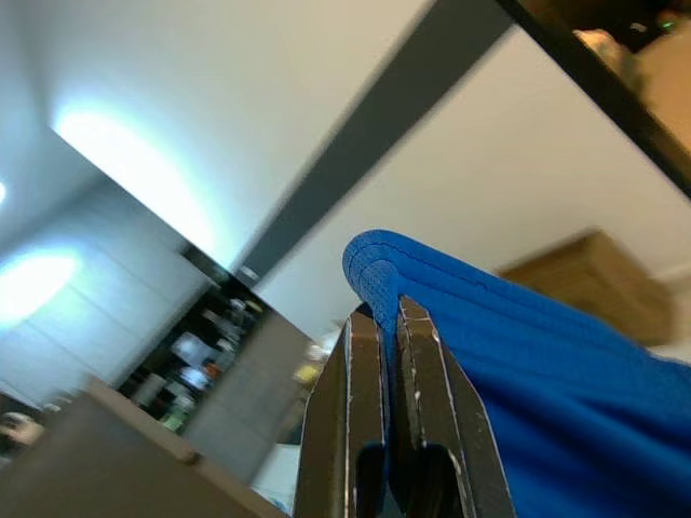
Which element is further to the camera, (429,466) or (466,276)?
(466,276)

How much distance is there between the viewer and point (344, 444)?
0.066m

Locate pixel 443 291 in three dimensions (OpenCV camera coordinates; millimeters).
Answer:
(27, 10, 127)

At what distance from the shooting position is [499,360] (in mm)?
121

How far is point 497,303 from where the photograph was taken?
13.4 cm

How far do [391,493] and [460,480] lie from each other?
0.014 m

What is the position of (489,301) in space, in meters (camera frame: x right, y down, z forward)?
(0.042, 0.013, 0.133)

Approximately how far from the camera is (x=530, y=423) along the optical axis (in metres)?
0.113

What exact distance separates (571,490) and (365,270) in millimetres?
75

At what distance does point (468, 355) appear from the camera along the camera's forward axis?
119 millimetres

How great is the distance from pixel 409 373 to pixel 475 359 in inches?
1.91

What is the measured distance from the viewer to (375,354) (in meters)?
0.081

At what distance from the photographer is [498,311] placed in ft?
0.438

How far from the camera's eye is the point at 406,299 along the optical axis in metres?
0.096

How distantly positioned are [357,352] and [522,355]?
0.225ft

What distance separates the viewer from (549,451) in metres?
0.111

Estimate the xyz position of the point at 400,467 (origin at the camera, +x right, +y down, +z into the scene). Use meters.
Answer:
(0.008, 0.033, 0.070)
